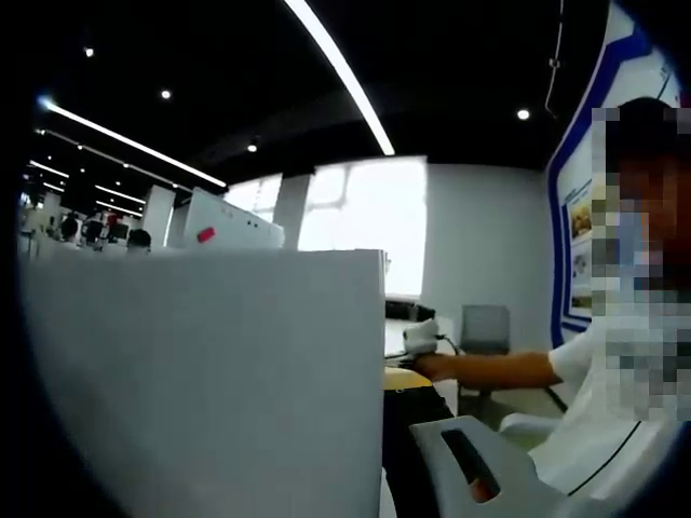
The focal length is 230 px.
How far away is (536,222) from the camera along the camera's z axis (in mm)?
2110

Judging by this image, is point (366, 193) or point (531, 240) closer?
point (531, 240)

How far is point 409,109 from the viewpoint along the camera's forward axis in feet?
6.900

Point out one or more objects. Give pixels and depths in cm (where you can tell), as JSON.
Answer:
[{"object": "grey chair", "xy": [483, 329], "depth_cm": 157.3}, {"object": "white shirt", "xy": [605, 432]}]

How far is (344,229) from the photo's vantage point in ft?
9.718

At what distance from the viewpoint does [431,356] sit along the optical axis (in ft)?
1.492

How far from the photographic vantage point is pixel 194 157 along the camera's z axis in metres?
2.887

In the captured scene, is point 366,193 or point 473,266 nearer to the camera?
point 473,266

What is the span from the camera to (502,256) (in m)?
2.213

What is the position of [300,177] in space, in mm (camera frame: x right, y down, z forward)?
(-1039, -1330, 3398)

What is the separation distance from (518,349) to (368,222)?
238.3cm

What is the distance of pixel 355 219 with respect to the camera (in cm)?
293.8

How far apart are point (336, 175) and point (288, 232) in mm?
1109

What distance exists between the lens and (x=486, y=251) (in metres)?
2.291

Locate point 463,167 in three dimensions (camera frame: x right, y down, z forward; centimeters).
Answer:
(126.8, -118.5, 256.0)

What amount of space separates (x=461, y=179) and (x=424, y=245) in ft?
3.242

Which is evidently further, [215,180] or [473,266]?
[215,180]

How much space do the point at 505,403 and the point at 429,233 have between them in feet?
6.530
